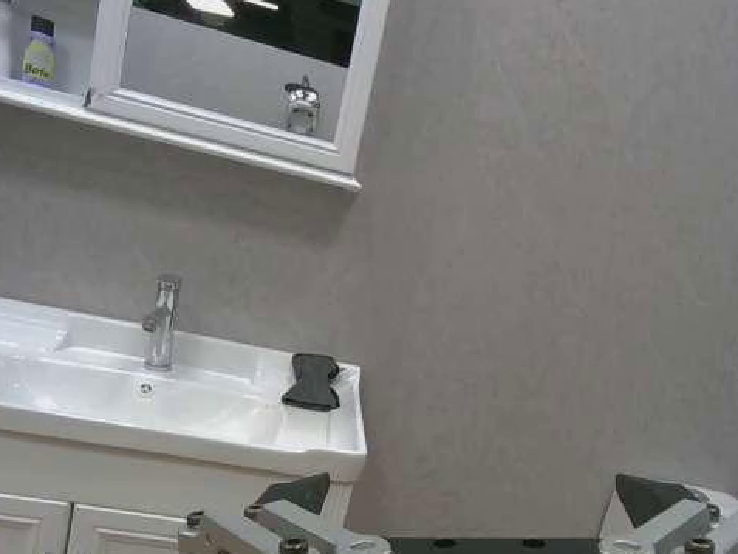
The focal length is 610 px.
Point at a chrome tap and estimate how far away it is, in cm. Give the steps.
Location: (161, 319)
Edge pixels: (154, 368), (165, 274)
Apparent span = √((165 - 154)² + (368 - 274)²) = 95 px
True span ≈ 18.8 cm
Depth = focal length · true span / apparent span = 610 · 18.8 / 95 = 120.7 cm
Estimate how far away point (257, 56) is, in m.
1.097
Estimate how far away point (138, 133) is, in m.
1.035
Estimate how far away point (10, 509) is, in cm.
82.2
